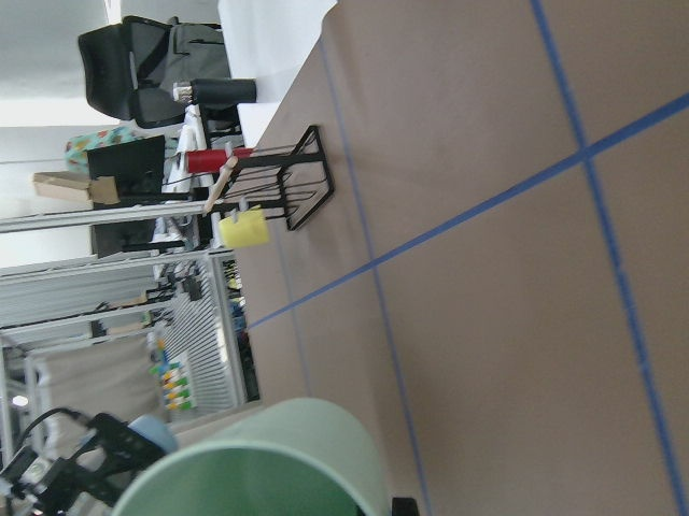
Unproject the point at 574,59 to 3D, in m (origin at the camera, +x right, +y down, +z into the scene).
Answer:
(0.202, -0.173, 0.435)

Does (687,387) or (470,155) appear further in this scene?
(470,155)

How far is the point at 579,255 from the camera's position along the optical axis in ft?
1.509

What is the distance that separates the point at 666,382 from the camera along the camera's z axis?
404 mm

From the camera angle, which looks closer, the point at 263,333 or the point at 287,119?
the point at 287,119

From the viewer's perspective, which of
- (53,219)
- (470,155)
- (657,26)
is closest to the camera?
(657,26)

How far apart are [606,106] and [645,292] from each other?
15.9 cm

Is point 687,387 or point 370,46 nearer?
point 687,387

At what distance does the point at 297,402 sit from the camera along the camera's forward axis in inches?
6.99

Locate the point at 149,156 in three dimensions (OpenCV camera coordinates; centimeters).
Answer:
(-87.9, -45.0, 223.0)

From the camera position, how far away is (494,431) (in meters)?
0.600

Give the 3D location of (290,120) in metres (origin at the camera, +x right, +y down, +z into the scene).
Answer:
(-0.111, -0.276, 1.010)

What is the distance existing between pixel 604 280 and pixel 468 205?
18.3 centimetres

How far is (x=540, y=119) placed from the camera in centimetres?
47.5

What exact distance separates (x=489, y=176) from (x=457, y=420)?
1.084 ft

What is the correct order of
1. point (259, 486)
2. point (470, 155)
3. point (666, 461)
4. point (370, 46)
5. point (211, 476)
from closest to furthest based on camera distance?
point (211, 476) < point (259, 486) < point (666, 461) < point (470, 155) < point (370, 46)

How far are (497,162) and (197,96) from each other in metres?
1.127

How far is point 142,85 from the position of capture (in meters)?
2.394

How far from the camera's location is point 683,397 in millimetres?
395

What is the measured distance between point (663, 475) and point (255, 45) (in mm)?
1367

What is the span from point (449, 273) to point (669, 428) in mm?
288

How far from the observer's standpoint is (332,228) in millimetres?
912

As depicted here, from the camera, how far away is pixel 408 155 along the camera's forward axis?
26.42 inches
